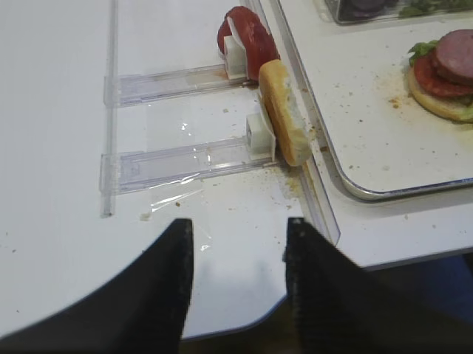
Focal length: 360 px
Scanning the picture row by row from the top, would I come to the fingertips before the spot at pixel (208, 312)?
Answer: Yes.
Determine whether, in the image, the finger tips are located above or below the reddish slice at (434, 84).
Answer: Below.
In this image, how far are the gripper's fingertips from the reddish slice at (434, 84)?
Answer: 29.3 centimetres.
